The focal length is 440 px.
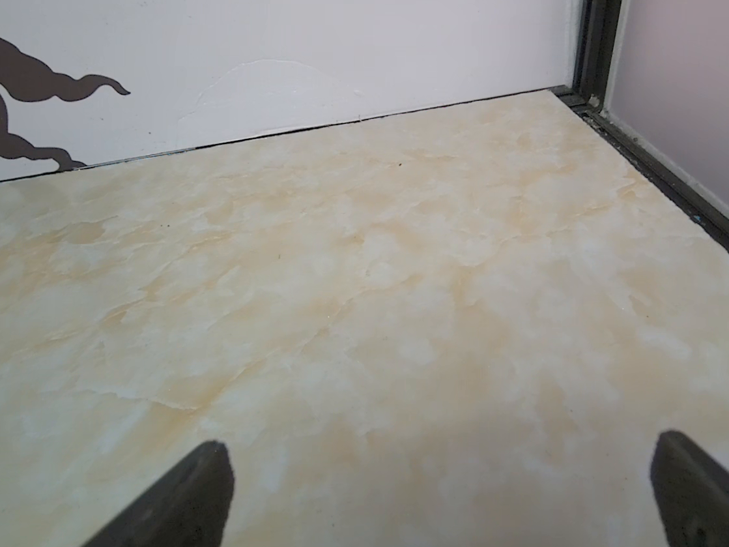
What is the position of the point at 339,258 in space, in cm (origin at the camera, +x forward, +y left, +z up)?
(31.2, 1.5, 1.2)

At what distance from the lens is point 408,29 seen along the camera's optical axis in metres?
0.442

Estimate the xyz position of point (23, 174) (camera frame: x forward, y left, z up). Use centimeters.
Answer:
(49.6, 33.3, 9.7)

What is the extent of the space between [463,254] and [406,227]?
0.051 metres

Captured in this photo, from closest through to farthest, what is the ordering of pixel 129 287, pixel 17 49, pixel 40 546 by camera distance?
pixel 40 546 < pixel 129 287 < pixel 17 49

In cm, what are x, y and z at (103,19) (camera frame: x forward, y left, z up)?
(42.4, 23.4, 21.9)

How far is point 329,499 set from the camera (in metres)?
0.207

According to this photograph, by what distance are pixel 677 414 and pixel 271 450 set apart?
192 millimetres

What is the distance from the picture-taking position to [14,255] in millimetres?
372

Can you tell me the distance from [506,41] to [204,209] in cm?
35.5

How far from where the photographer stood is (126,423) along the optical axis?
0.253 metres

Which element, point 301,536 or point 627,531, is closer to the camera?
point 627,531

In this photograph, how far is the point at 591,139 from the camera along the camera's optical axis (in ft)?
1.214

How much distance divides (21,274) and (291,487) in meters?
0.263

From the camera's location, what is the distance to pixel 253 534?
0.669 feet

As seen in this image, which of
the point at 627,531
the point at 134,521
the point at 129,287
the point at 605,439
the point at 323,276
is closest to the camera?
the point at 134,521

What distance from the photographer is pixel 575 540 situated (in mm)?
174

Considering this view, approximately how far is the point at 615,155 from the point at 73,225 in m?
0.450

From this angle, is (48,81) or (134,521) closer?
(134,521)

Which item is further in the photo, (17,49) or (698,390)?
(17,49)

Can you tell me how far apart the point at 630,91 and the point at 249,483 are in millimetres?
472

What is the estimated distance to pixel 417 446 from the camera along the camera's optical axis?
0.213 meters

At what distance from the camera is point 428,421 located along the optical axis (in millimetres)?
220
